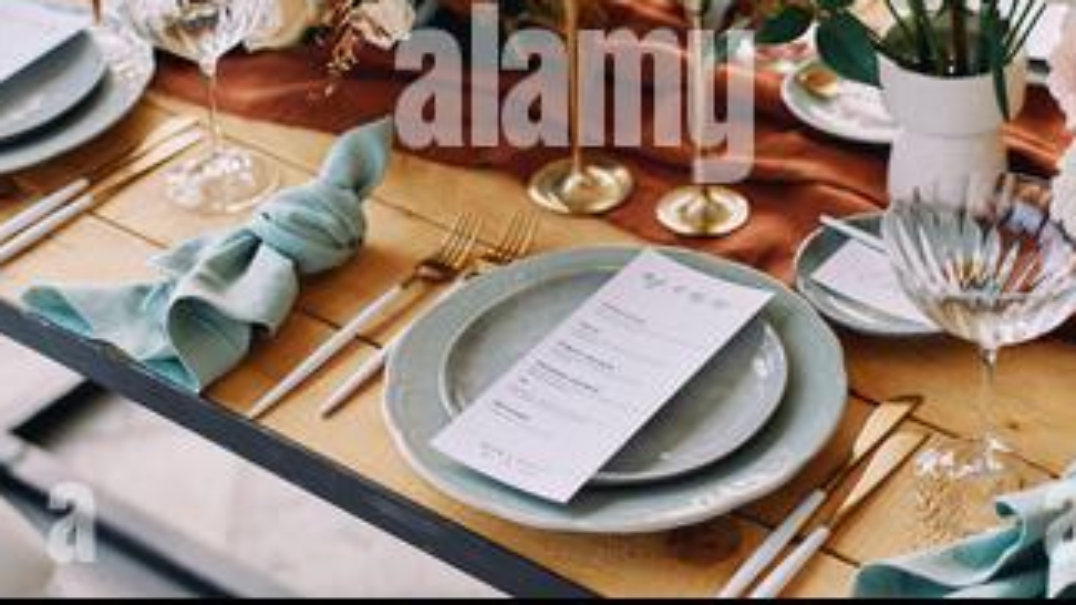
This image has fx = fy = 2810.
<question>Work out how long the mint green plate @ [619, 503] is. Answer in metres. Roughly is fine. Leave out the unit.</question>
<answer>0.25</answer>
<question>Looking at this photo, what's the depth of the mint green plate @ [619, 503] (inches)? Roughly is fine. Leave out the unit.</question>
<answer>59</answer>
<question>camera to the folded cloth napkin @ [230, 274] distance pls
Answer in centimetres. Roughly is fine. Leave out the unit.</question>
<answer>169</answer>
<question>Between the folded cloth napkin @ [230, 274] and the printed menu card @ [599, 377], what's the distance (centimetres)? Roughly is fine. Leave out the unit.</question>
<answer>25</answer>
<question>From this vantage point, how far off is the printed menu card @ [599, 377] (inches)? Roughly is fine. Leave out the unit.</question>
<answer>62</answer>
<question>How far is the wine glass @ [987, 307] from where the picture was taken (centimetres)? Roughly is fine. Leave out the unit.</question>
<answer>148</answer>
